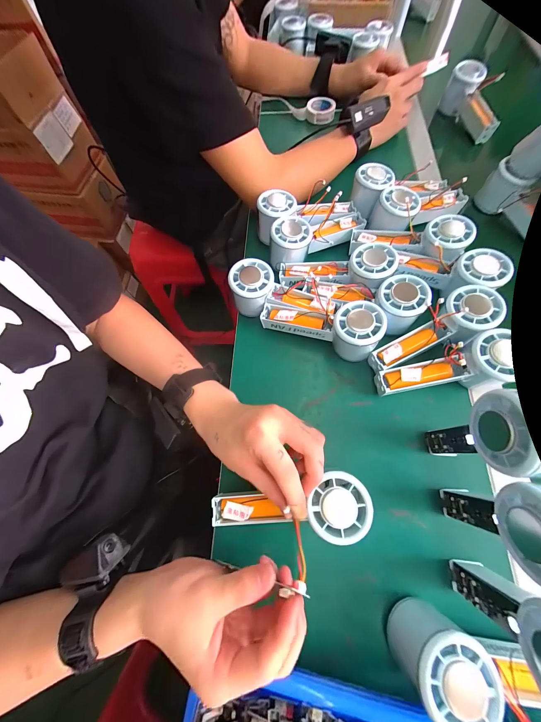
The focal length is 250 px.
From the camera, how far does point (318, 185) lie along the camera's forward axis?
37.2 centimetres

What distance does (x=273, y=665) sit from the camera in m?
0.168

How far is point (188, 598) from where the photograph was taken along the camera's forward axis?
0.191m

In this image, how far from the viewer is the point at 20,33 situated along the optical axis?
0.634 m

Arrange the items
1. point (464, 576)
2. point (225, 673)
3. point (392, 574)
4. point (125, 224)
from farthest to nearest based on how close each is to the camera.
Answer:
point (125, 224)
point (392, 574)
point (464, 576)
point (225, 673)

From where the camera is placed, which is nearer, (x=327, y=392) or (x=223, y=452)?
(x=223, y=452)

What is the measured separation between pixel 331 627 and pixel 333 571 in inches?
1.68

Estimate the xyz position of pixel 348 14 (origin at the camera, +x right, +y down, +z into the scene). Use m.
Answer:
(0.166, -0.735, 0.531)

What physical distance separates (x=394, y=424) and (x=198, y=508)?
0.917 feet

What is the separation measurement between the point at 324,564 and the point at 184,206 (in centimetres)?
61.0

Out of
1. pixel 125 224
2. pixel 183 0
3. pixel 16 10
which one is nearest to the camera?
pixel 183 0

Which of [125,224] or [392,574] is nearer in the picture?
[392,574]

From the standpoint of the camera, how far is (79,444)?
0.277 m

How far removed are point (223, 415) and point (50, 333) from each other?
19.8 centimetres

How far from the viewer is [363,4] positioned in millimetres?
525

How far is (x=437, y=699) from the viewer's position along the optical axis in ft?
0.580

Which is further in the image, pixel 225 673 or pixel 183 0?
pixel 183 0

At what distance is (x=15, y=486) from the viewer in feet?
0.802

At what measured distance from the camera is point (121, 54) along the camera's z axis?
33.5cm

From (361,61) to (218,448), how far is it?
0.720 m

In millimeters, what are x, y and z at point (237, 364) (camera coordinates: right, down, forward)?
(-48, 5, 368)

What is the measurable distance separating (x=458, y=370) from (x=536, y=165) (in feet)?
1.073

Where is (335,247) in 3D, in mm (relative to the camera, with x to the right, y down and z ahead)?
(103, -179, 395)
